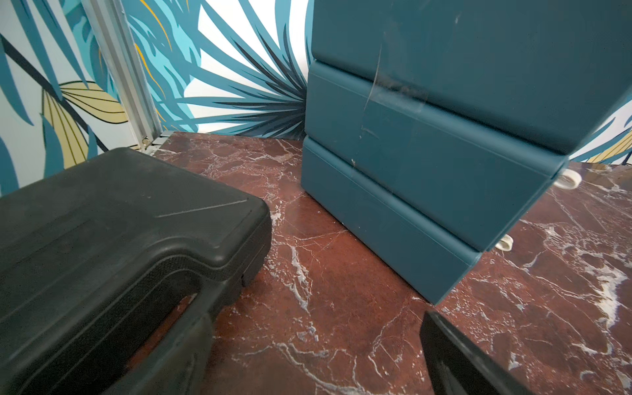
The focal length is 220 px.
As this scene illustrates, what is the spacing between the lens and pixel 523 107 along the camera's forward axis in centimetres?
11.5

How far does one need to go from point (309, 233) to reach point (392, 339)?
0.125 meters

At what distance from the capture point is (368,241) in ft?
0.788

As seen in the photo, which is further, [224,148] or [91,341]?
[224,148]

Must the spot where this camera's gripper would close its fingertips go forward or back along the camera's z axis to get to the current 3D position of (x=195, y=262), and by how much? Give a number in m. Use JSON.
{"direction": "forward", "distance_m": 0.058}

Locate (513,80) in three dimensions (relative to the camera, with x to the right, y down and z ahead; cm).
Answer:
(10.2, -5.6, 11.4)

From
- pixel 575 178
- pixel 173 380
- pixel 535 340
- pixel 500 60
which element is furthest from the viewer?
pixel 535 340

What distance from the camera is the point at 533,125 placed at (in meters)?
0.114

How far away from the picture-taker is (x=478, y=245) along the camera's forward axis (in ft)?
0.506

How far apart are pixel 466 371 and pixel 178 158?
386mm

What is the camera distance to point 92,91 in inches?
12.63

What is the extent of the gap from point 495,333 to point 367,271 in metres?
0.119

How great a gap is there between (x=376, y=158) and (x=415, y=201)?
0.048 m

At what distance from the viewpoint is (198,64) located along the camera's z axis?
1.231 ft

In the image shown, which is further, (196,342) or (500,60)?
(500,60)

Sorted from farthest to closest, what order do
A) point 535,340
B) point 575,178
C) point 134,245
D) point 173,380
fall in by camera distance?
point 535,340
point 575,178
point 134,245
point 173,380

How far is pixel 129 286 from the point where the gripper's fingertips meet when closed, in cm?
12.0

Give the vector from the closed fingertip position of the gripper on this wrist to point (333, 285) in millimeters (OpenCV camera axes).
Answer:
(17, 31, 119)

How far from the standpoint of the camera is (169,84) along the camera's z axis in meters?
0.391

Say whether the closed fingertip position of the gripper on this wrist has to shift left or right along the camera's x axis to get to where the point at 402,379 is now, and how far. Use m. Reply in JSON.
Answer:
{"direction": "right", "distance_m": 0.065}

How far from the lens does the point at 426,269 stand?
19.3 centimetres

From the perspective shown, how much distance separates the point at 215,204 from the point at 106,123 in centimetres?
31.5

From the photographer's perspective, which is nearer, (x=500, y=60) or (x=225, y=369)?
(x=500, y=60)

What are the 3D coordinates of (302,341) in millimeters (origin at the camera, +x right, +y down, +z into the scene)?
(-10, 108, 177)

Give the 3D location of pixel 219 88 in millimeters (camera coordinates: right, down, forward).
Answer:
(-174, -183, 399)

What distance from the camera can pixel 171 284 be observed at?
0.164 metres

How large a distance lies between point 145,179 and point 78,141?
21.1cm
